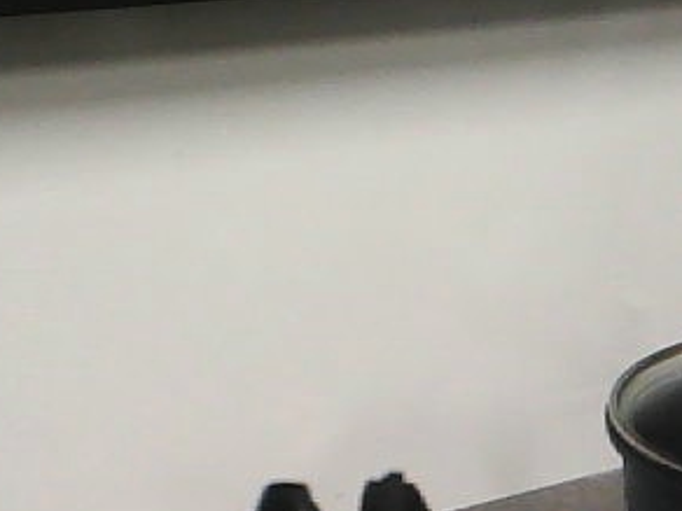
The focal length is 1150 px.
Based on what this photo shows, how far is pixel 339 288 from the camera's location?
24.42 inches

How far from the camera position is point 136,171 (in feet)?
1.858

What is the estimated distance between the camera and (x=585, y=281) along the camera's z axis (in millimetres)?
677

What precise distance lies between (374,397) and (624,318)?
16.5 centimetres

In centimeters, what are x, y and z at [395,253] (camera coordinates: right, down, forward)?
(3.0, -0.1, 62.9)

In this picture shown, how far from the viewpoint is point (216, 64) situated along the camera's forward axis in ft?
1.877

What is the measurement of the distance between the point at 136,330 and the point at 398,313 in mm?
146

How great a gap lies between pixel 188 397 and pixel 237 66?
6.81 inches

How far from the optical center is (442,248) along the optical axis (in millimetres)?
638

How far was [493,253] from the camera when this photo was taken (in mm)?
651

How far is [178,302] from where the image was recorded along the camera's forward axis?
23.14 inches

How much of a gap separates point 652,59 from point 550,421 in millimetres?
221

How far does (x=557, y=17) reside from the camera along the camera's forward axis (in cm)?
63.8

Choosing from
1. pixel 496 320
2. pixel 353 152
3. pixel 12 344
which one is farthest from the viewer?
pixel 496 320

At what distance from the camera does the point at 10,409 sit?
0.565 meters

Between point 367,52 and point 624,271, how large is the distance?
0.211 metres

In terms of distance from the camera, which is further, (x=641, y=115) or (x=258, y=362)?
(x=641, y=115)

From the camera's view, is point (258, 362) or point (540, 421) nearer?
point (258, 362)

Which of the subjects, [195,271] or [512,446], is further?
[512,446]

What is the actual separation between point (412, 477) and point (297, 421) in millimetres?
83

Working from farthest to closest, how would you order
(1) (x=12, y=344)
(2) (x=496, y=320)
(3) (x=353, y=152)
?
(2) (x=496, y=320)
(3) (x=353, y=152)
(1) (x=12, y=344)

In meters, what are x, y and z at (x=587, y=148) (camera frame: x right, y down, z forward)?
(0.141, -0.062, 0.660)

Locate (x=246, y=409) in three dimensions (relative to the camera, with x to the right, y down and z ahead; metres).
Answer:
(-0.050, 0.082, 0.614)
